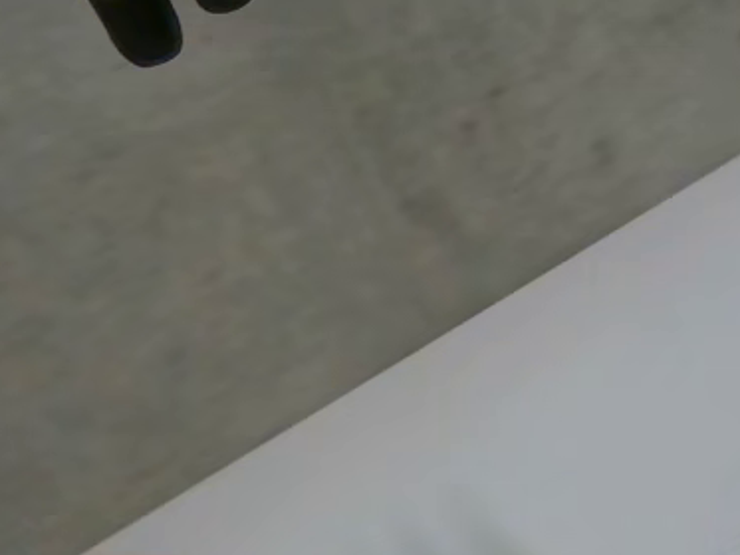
The z-distance from the camera to the spot at (610,10) is 0.70 metres.
In this image, the depth of the spot at (584,276) is roughly 0.64 metres.
Checking the spot at (560,437) against the spot at (189,550), the one with less depth is the spot at (560,437).
From the camera's viewpoint, the farther of the spot at (717,322) and the spot at (588,318) is the spot at (588,318).
The spot at (588,318) lies at a distance from the spot at (560,437) of about 0.16 metres.
